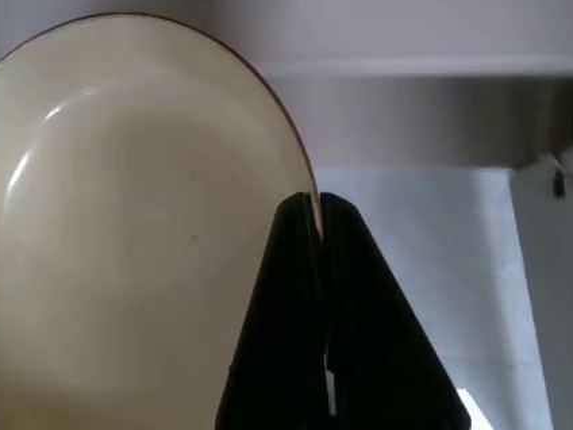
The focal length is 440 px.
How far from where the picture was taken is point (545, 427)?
0.592 m

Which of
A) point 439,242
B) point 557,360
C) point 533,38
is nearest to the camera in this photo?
point 533,38

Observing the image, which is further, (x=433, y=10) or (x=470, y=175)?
(x=470, y=175)

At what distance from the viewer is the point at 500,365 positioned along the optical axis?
0.609 meters

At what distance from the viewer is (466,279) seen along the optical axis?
0.626 metres

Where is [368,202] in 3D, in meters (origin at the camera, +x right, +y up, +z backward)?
(0.120, 0.019, -0.655)

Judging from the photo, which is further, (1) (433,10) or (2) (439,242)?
(2) (439,242)

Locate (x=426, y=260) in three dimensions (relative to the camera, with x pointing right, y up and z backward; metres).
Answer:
(0.200, -0.065, -0.637)

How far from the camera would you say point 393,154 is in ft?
1.792

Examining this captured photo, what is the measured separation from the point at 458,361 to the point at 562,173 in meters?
0.325

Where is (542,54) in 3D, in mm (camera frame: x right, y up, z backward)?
(133, 84, -232)

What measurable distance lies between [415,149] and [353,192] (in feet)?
0.462

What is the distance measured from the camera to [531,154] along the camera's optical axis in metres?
0.471

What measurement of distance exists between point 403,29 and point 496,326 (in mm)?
503

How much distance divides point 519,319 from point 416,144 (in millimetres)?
292

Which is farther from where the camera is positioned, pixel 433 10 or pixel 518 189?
pixel 518 189

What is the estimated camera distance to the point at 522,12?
0.746ft

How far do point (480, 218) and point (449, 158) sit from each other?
14.6 cm

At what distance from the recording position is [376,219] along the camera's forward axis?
0.653 meters

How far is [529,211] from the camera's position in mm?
485

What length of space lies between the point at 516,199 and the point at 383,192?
0.614ft

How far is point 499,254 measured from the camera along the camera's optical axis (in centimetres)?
62.2

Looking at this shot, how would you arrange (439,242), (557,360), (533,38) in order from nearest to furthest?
(533,38) < (557,360) < (439,242)
